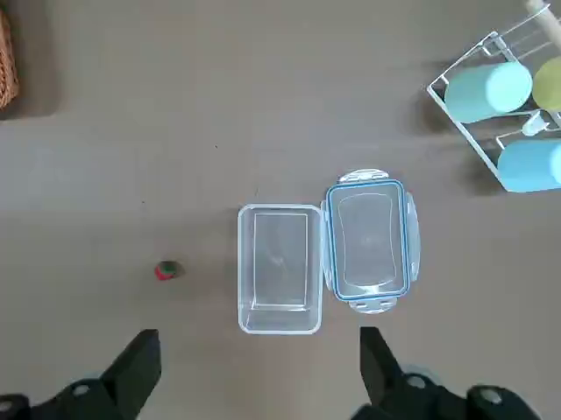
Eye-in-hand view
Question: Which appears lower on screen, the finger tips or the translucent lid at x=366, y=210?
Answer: the finger tips

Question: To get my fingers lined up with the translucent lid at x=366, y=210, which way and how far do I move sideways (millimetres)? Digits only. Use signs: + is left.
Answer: -151

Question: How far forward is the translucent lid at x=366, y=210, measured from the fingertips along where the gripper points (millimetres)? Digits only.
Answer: 423

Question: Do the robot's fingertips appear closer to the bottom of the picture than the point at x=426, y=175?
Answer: yes

